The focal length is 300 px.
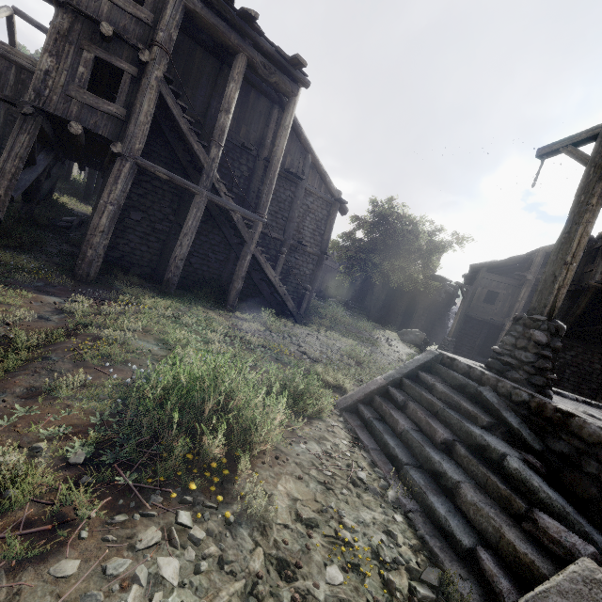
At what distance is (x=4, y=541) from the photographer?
1776 mm

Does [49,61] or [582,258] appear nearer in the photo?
[49,61]

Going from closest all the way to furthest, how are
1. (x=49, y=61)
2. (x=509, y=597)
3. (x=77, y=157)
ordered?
(x=509, y=597) < (x=49, y=61) < (x=77, y=157)

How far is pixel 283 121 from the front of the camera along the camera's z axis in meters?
11.5

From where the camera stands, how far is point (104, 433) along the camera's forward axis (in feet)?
9.60

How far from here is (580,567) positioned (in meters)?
2.24

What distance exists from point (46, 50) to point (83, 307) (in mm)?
6685

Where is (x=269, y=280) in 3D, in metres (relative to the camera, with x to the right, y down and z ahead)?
(-1.34, -0.86, 12.80)

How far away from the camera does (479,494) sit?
3.22 meters

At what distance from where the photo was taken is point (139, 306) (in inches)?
300

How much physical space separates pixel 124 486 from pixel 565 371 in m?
21.1

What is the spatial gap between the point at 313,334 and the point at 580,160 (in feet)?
31.6

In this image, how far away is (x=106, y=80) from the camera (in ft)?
35.7

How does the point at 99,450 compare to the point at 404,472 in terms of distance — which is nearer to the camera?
the point at 99,450

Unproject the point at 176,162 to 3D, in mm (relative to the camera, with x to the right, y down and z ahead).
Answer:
(-4846, -5394, 11703)

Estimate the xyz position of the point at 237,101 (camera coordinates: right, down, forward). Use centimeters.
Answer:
(-262, -825, 1242)

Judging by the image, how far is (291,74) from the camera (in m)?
11.1

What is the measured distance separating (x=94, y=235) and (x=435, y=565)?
10457mm

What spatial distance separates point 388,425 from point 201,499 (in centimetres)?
323

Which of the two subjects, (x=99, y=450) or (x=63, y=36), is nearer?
(x=99, y=450)

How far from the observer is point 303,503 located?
2.91m

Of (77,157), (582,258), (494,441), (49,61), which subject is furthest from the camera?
(582,258)

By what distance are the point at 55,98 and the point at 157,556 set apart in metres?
10.8
